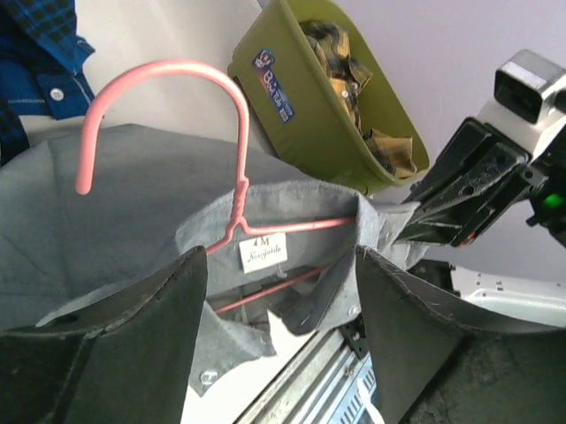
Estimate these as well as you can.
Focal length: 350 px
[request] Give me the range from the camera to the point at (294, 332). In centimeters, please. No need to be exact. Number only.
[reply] 27
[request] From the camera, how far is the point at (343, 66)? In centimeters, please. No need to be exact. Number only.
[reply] 62
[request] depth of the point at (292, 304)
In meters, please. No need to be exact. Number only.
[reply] 0.28
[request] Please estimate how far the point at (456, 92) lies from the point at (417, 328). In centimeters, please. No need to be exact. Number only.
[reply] 76
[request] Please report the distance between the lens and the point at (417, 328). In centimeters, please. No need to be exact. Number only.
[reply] 8
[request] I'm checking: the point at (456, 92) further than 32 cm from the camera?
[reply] Yes
